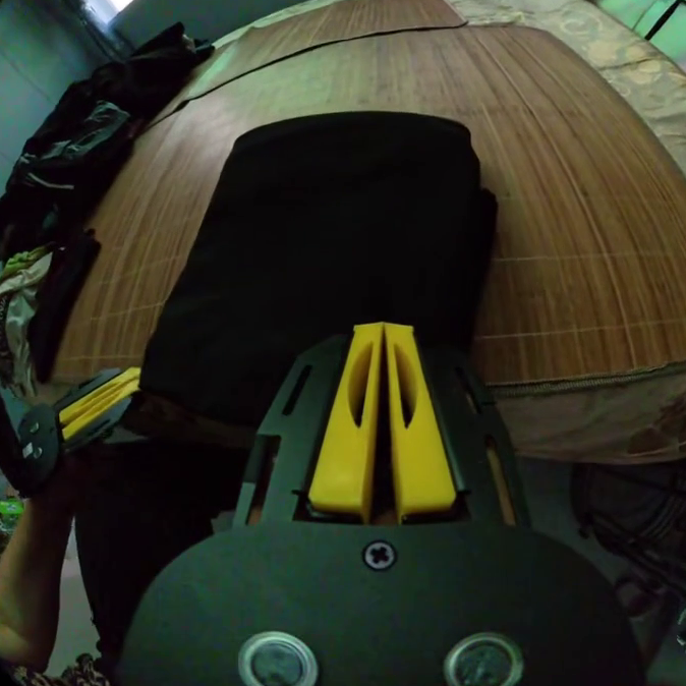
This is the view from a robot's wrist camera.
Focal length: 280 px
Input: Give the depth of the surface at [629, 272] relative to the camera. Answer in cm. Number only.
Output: 15.3
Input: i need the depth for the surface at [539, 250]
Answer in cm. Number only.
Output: 18.9
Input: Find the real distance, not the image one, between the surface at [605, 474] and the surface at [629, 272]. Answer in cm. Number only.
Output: 51.3
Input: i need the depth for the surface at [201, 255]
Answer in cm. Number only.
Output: 27.1
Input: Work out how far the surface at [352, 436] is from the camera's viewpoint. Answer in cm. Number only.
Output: 7.4
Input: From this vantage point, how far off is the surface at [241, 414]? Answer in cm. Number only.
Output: 19.1
